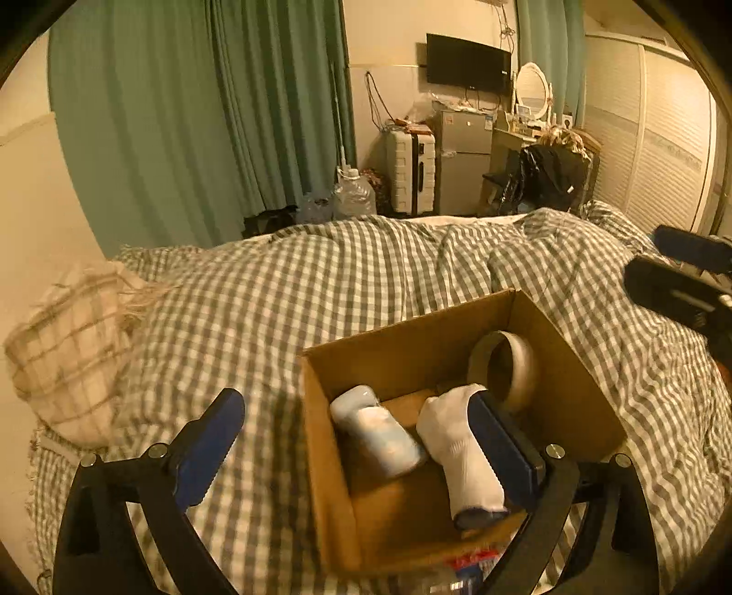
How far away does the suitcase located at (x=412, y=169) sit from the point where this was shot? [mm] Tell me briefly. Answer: It's about 1652 mm away.
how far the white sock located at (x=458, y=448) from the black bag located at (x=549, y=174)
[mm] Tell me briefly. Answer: Around 1401 mm.
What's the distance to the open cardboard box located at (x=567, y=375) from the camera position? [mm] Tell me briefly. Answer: About 183 mm.
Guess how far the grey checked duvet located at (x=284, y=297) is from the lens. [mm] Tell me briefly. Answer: It's 337 mm away.
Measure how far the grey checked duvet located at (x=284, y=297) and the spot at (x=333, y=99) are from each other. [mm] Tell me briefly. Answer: Just about 2083 mm.
